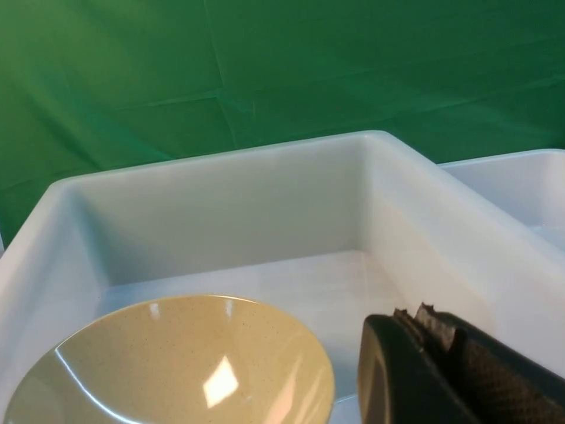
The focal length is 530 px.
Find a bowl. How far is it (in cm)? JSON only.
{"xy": [202, 358], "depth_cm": 44.9}
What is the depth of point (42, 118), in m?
0.68
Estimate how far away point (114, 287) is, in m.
0.70
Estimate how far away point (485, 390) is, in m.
0.09
